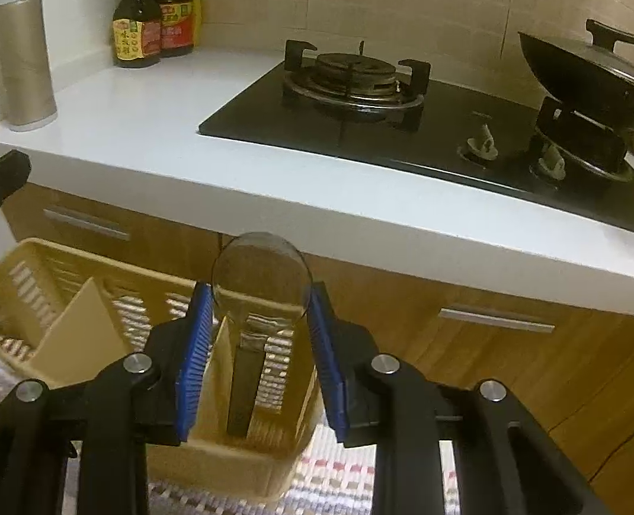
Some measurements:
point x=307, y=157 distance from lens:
33.6 centimetres.
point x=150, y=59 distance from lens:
55.4 centimetres.
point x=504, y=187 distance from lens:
33.0 centimetres.
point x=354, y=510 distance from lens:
20.9 centimetres.
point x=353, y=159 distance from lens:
34.4 centimetres.
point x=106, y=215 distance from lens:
34.6 centimetres.
